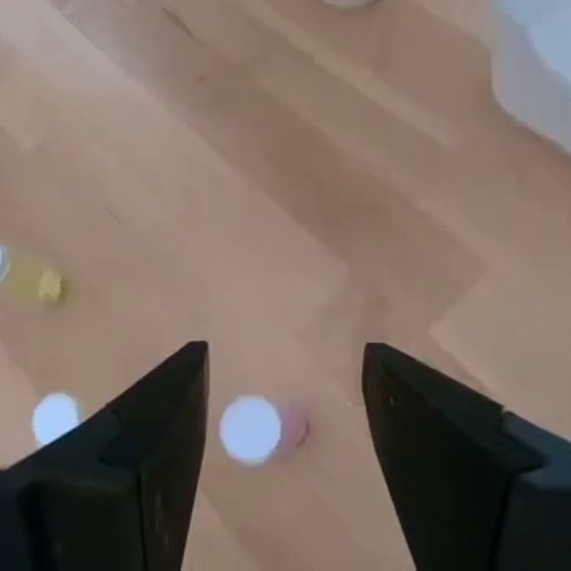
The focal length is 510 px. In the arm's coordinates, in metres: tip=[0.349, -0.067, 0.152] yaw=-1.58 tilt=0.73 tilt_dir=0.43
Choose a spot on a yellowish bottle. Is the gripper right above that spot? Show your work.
Yellowish bottle: pixel (0, 268)
Going straight down, the gripper lands at: (371, 409)
Error right in the image: about -0.184 m
Error up in the image: about 0.073 m
Image right, in the arm's axes = (cos(yaw), sin(yaw)) = (cos(-1.58), sin(-1.58)) = (-0.009, -1.000)
Image up, in the arm's axes = (-sin(yaw), cos(yaw)) = (1.000, -0.009)
Move = error right * image right + error up * image up = -0.184 * (-0.009, -1.000) + 0.073 * (1.000, -0.009) = (0.075, 0.183) m
New position = tip + move = (0.349, -0.067) + (0.075, 0.183) = (0.424, 0.116) m
Length of the move = sqrt(0.075^2 + 0.183^2) = 0.198 m
Lined up (within 0.02 m)? 0.198 >= 0.02, so no
